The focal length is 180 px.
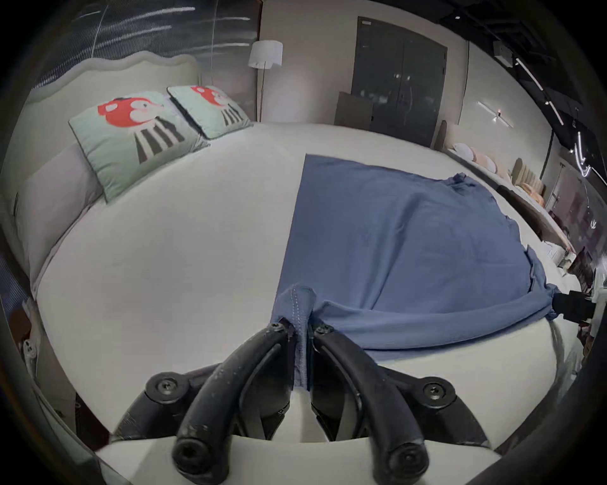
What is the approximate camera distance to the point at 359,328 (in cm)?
13.2

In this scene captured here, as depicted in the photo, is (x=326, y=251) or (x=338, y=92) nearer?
(x=326, y=251)

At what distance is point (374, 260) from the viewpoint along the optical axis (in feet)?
0.614

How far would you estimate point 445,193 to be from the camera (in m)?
0.329

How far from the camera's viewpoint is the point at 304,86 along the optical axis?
1879 millimetres

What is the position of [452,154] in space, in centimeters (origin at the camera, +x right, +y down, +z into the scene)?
(217.2, -128.2, 182.4)

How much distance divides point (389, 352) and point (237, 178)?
349 mm

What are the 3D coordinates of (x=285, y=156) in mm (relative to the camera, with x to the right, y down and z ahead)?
(-46, -218, 421)

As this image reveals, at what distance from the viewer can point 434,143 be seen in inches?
85.41

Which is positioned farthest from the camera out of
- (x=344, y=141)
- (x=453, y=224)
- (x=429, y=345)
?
(x=344, y=141)

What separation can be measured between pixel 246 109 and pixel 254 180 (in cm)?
231.5

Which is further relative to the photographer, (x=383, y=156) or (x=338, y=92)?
(x=338, y=92)

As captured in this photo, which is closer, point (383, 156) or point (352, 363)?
point (352, 363)

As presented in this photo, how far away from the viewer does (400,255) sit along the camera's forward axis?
194 millimetres

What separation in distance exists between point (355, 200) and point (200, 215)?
23.0cm

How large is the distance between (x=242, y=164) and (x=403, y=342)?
1.417 feet

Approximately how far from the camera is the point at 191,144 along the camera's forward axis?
1.487 ft

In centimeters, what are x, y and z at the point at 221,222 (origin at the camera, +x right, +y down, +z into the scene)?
(-10.4, -2.5, 21.2)

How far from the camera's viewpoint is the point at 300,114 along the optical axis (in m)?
2.154

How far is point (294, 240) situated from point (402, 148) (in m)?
0.892

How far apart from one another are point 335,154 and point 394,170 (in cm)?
17.3

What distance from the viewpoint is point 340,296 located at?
156mm

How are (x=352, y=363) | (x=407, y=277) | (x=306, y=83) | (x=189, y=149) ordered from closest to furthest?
1. (x=352, y=363)
2. (x=407, y=277)
3. (x=189, y=149)
4. (x=306, y=83)
